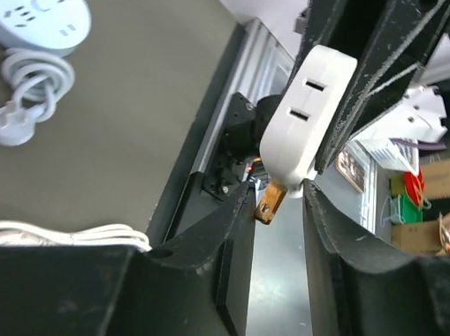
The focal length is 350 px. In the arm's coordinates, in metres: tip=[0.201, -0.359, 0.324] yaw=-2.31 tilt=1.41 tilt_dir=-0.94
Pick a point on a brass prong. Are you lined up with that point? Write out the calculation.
Brass prong: pixel (270, 202)
Where the gripper would land if lowered straight down: (34, 251)
Offset right in the image ≈ -0.011 m (as if seen from straight overhead; perspective puts the point's pixel right of the landing spot)
Offset up in the image ≈ -0.010 m (as if seen from straight overhead; perspective puts the point's pixel above the landing spot)
Image right, in the arm's axes = (cos(yaw), sin(yaw)) = (cos(-2.31), sin(-2.31)) = (-0.674, -0.739)
Image up, in the arm's axes = (-sin(yaw), cos(yaw)) = (0.739, -0.674)
Move = offset right * image right + offset up * image up = -0.011 * (-0.674, -0.739) + (-0.010) * (0.739, -0.674) = (0.000, 0.015) m
Goal = tip + move = (0.201, -0.359) + (0.000, 0.015) = (0.201, -0.344) m
Distance to move = sqrt(0.000^2 + 0.015^2) = 0.015 m
Lined up (within 0.02 m)? 0.015 < 0.02, so yes
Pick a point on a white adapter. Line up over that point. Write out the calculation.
White adapter: pixel (302, 120)
Where the gripper would land if lowered straight down: (34, 251)
Offset right in the image ≈ -0.021 m (as if seen from straight overhead; perspective puts the point's pixel right of the landing spot)
Offset up in the image ≈ 0.013 m
Image right, in the arm's axes = (cos(yaw), sin(yaw)) = (cos(-2.31), sin(-2.31)) = (-0.674, -0.739)
Image up, in the arm's axes = (-sin(yaw), cos(yaw)) = (0.739, -0.674)
Move = offset right * image right + offset up * image up = -0.021 * (-0.674, -0.739) + 0.013 * (0.739, -0.674) = (0.024, 0.007) m
Goal = tip + move = (0.201, -0.359) + (0.024, 0.007) = (0.225, -0.352) m
Distance to move = sqrt(0.024^2 + 0.007^2) = 0.025 m
Already lined up (within 0.02 m)? 0.025 >= 0.02, so no
